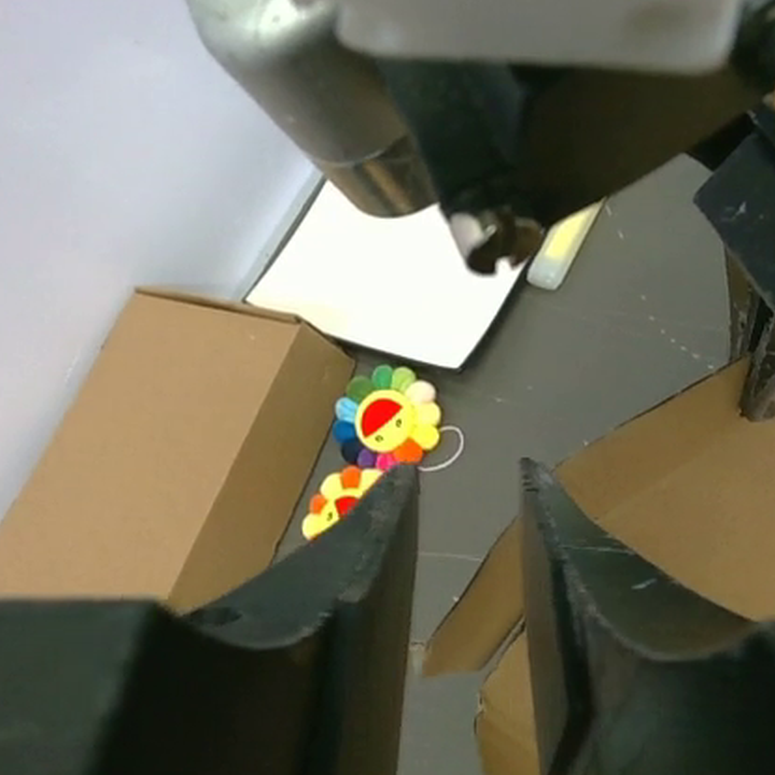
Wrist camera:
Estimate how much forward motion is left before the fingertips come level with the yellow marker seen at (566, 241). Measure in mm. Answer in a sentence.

Counting only the direction the gripper points, the yellow marker seen at (566, 241) is ahead of the jaw tips by 293 mm.

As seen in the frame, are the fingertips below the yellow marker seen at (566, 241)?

Yes.

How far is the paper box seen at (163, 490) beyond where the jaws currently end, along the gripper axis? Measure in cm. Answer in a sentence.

Moving straight along its axis, the tool tip reaches the level of the paper box seen at (163, 490) after 15.9 cm.

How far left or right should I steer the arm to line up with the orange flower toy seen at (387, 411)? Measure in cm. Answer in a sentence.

The side-to-side move that centers the gripper on the orange flower toy seen at (387, 411) is 5.0 cm left.

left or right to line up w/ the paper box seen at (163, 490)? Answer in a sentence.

In the photo, the paper box seen at (163, 490) is found to the left of the gripper.

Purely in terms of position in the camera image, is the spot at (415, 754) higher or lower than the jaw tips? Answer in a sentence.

The spot at (415, 754) is lower in the camera image.

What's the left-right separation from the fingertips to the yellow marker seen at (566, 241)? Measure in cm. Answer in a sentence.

For the fingers to line up with the yellow marker seen at (566, 241), the hand should shift 6.4 cm right.

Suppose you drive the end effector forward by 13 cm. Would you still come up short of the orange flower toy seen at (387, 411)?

yes

